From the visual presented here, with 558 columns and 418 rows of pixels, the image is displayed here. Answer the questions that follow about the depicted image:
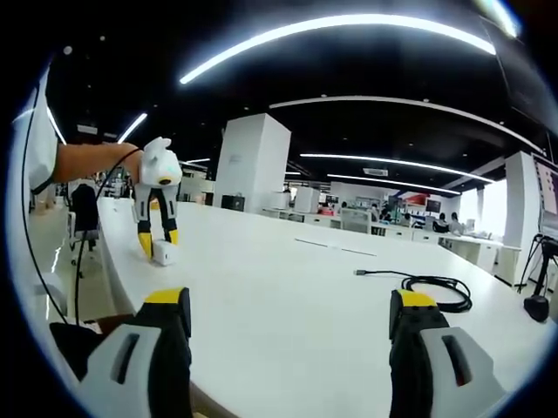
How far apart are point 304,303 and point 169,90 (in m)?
3.98

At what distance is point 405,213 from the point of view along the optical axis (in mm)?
5102

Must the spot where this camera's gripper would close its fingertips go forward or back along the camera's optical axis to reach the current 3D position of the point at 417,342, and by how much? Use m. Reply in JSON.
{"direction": "back", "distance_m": 0.079}

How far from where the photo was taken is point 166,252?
0.26m

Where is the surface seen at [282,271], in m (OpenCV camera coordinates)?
(-0.013, 0.115, 0.344)

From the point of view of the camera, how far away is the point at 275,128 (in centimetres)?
356.4

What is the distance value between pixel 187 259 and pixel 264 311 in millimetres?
202

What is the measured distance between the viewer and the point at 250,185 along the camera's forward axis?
3267mm

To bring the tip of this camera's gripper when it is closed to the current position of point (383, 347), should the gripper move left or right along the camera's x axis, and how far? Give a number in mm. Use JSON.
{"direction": "right", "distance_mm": 86}

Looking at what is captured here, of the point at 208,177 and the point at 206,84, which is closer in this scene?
the point at 206,84

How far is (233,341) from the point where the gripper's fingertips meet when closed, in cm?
9.1

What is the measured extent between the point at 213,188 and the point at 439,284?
417.1 centimetres

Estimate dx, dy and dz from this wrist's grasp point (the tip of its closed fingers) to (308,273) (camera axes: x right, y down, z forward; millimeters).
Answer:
(25, 66, 219)

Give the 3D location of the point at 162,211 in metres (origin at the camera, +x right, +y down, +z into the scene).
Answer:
(-0.242, -0.002, 0.290)

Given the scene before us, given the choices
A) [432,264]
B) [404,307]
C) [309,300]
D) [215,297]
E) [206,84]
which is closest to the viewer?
[404,307]

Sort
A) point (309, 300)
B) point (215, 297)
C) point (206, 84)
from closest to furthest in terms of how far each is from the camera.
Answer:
point (215, 297) → point (309, 300) → point (206, 84)

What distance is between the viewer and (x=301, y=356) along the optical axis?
12.7 cm

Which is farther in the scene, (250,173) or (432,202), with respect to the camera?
(432,202)

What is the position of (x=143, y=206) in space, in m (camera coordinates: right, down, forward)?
(-0.254, -0.009, 0.245)

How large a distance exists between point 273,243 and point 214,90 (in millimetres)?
3319

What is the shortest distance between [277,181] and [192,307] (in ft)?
12.36

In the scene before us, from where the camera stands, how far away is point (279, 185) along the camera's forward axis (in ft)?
12.87

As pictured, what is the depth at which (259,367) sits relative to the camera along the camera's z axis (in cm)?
10.7

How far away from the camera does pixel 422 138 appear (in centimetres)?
299.6

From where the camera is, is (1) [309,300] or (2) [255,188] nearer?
(1) [309,300]

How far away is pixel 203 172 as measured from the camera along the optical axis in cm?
520.9

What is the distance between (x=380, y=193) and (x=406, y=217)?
1228mm
